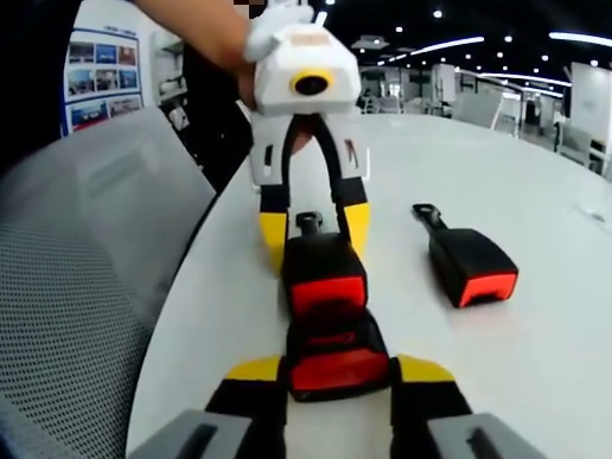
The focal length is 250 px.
[request] Depth of pixel x=536, y=154 from the viewer in millimeters? Reply in plain English.
[reply] The distance from the camera to pixel x=536, y=154 is 547mm.
[request] Please report the distance between the lens and pixel x=464, y=148. (Unit: millimeters) Reply in plain English.
[reply] The camera depth at pixel x=464, y=148 is 543mm.
[request] Distance from pixel x=432, y=324 to pixel x=464, y=148 in millimeters? Reply in plain English.
[reply] Measured point to point, pixel x=464, y=148 and pixel x=432, y=324 are 600mm apart.
